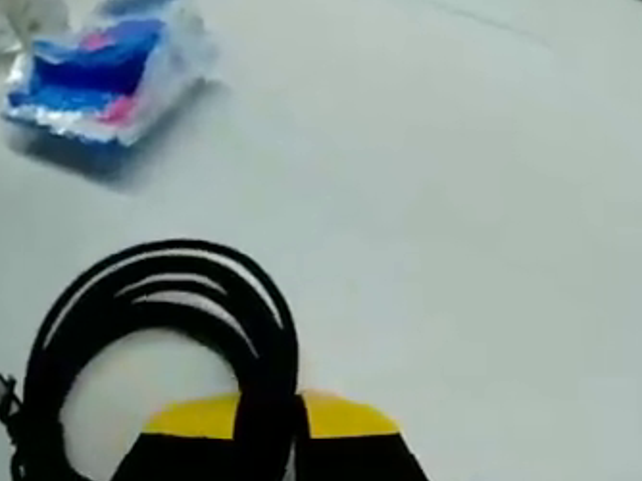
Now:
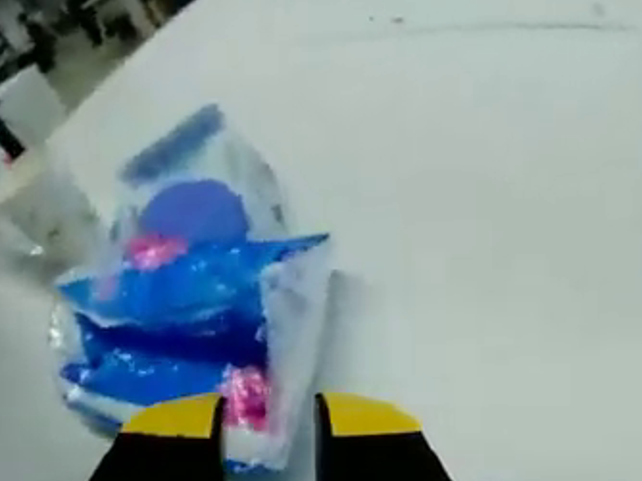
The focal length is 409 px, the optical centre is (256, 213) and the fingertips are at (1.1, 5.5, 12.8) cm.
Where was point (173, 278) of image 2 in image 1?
[106, 49]
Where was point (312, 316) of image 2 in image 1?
[184, 73]
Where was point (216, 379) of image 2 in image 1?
[104, 101]
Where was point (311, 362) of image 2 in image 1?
[173, 95]
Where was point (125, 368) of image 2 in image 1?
[55, 96]
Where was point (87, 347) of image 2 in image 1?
[32, 82]
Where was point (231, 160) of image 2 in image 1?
[180, 16]
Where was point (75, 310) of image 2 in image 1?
[36, 55]
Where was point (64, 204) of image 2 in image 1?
[50, 10]
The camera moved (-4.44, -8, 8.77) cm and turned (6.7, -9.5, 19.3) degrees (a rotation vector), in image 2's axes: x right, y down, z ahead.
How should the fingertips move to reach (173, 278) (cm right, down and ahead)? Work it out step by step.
In image 1: (106, 49)
Lens distortion: too large to triangulate
Depth ≈ 18.3 cm
Right of the camera = (x - centre x) · depth / focal length = (173 - 256) · 18.3 / 409 = -3.7 cm
Down from the camera = (y - centre y) · depth / focal length = (278 - 213) · 18.3 / 409 = 2.9 cm
Offset = (right, down, depth) - fingertips = (-3.7, 2.9, 18.3) - (1.1, 5.5, 12.8) = (-4.8, -2.6, 5.5) cm
If I closed now, would that point be between the fingertips? no
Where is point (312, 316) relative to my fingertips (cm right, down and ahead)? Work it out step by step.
In image 1: (184, 73)
Lens distortion: small
With the camera's turn undone = (184, 73) rotated by (-6.7, 9.5, -19.3) degrees = (220, 145)
Shift in y = 145 - 316 = -171 px
Pixels from centre = 145 - 213 = -68 px
Depth = (focal length · move down - pixels from centre · move ahead) / shift = (409 · (-8) - (-68) · 8.77) / (-171) = (-3272 - (-596.36)) / (-171) = -2675.64 / (-171) = 15.6 cm
Right of the camera ≈ 2.2 cm
Down from the camera ≈ 4.1 cm
Offset = (right, down, depth) - fingertips = (2.2, 4.1, 15.6) - (1.1, 5.5, 12.8) = (1.1, -1.4, 2.8) cm
If I closed now, would that point be between the fingertips? no
